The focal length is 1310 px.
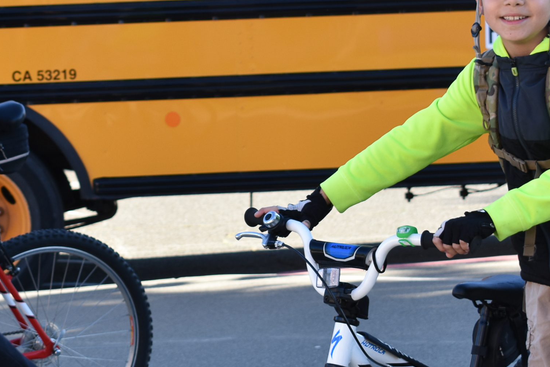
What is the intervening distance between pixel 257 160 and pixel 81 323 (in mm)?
2619

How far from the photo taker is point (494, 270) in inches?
266

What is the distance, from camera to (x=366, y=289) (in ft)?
8.68

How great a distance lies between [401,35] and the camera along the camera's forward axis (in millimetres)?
6769

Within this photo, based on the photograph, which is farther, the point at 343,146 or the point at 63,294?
the point at 343,146

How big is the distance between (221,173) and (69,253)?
258 cm

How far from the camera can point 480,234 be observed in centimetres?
246

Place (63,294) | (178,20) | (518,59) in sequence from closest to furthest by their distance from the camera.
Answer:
(518,59) < (63,294) < (178,20)

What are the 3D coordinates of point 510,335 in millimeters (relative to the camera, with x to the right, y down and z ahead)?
(531, 344, 3047)

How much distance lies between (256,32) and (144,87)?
0.64m

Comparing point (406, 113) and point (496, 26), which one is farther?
point (406, 113)

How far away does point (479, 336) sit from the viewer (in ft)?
9.87

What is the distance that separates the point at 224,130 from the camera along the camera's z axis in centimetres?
668

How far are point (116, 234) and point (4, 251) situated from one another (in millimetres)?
4932

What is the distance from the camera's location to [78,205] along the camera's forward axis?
7007 millimetres

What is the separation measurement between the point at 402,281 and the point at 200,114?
131cm

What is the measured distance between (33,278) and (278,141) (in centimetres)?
275

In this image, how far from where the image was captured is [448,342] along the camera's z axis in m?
5.40

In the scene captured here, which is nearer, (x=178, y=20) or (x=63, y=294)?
(x=63, y=294)

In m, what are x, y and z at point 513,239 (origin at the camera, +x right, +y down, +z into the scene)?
(0.51, 0.12, 2.86)

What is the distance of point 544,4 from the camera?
277cm

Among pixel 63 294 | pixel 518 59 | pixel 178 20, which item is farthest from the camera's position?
pixel 178 20

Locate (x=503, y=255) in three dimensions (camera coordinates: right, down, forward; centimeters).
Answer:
(123, 39, 727)
